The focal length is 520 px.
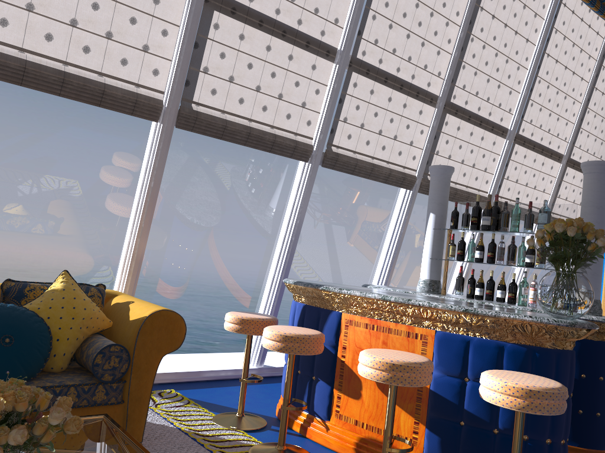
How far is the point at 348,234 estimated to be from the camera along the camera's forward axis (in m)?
27.6

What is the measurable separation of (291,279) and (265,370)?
1.72m

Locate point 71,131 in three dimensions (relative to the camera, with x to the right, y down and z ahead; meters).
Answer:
(-10.62, -4.40, 22.99)

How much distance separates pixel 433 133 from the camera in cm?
589

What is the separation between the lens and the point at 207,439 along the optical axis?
337 cm

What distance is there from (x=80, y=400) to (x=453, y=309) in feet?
6.92

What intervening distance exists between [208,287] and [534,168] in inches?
788

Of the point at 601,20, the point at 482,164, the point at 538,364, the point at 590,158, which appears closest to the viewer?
the point at 538,364

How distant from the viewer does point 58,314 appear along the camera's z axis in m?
2.96

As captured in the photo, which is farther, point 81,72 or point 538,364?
point 81,72

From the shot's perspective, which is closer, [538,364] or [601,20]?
[538,364]

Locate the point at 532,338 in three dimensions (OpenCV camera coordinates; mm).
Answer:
(1195, 584, 2860)

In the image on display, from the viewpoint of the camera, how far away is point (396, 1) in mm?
5106

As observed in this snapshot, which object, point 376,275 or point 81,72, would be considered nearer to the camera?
point 81,72

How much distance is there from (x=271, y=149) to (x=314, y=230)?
2236 cm

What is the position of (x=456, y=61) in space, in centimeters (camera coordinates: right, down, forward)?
(159, -189, 582)

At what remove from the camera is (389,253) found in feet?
20.0

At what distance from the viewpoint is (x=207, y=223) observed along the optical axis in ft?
82.4

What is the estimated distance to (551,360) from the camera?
2.83 m

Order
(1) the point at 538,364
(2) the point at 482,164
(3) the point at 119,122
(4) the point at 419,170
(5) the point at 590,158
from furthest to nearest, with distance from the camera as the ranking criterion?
(3) the point at 119,122, (5) the point at 590,158, (2) the point at 482,164, (4) the point at 419,170, (1) the point at 538,364

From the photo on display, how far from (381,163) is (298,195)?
1.07m

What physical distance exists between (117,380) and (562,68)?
6.82m

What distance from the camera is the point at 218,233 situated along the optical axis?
25292mm
